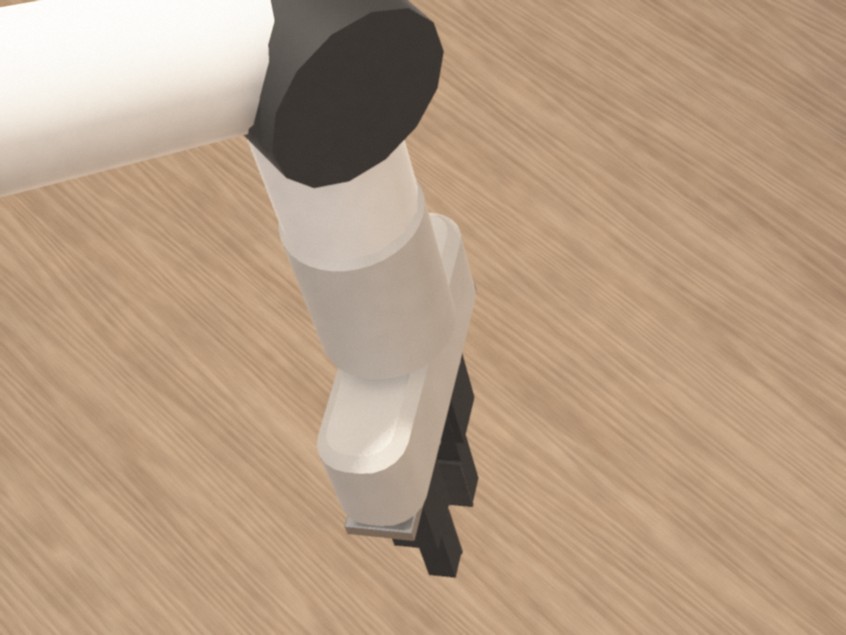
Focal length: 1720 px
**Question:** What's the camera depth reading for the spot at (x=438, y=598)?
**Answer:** Around 5.9 ft.

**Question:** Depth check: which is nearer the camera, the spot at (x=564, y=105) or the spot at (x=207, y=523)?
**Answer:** The spot at (x=207, y=523).

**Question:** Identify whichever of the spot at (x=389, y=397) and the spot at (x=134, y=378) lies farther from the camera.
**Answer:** The spot at (x=134, y=378).

